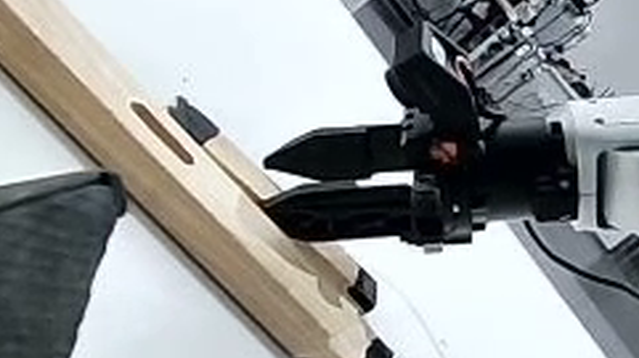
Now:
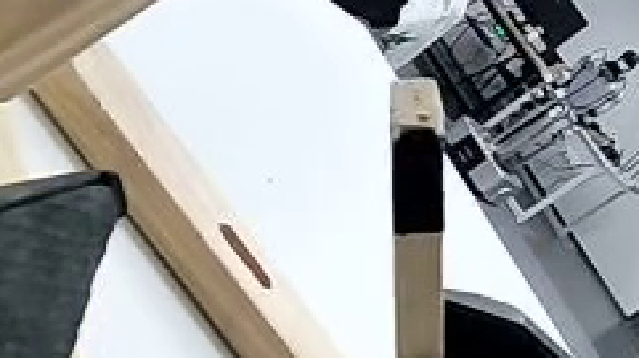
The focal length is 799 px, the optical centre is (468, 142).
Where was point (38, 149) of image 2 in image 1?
out of view
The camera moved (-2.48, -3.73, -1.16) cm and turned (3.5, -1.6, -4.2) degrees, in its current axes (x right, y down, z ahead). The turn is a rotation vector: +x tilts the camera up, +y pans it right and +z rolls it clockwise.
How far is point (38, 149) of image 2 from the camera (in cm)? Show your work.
Same point in image 1: out of view, so can't triangulate
Depth by eye ≈ 27.6 cm
